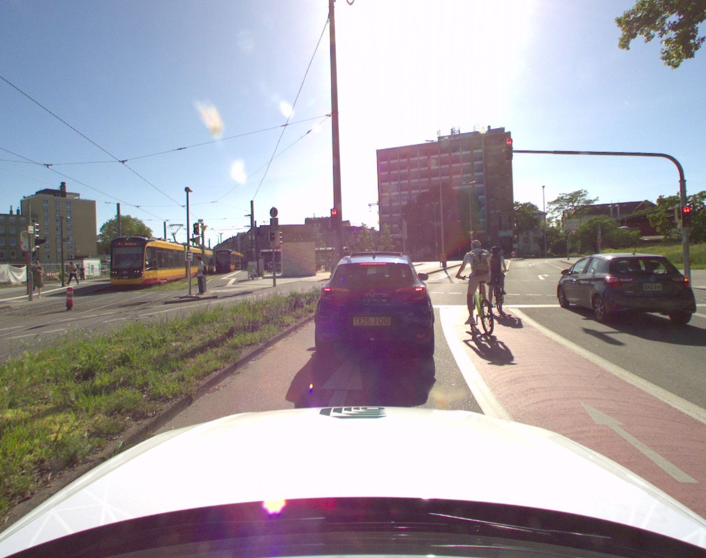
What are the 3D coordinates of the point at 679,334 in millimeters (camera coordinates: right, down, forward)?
(5943, 977, 7433)

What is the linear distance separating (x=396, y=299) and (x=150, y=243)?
25057mm

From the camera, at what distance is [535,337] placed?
7325 millimetres

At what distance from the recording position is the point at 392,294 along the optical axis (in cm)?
566

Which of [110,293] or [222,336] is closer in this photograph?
[222,336]

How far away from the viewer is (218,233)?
20.3 meters

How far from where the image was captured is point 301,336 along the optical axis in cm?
766

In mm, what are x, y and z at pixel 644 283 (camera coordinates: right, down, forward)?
(5969, 73, 8301)

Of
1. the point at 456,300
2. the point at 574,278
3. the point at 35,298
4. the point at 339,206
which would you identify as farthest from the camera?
the point at 35,298

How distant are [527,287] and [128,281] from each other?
22.7 m

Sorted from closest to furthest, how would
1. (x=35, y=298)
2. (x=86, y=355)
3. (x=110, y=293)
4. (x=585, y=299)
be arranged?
(x=86, y=355)
(x=585, y=299)
(x=35, y=298)
(x=110, y=293)

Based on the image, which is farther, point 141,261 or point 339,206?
point 141,261

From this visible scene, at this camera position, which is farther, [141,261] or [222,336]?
[141,261]

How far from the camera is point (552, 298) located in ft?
43.5

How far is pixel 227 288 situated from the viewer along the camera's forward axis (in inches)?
868

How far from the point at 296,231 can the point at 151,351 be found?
65763mm

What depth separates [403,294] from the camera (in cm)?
570

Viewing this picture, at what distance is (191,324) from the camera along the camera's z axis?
807 cm

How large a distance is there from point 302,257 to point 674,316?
27.1 meters

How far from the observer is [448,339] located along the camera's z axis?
23.6 feet

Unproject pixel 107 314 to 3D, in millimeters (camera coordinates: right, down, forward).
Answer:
(-7882, 1089, 12710)

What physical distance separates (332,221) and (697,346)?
10843mm

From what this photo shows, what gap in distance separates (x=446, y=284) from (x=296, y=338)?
13089mm
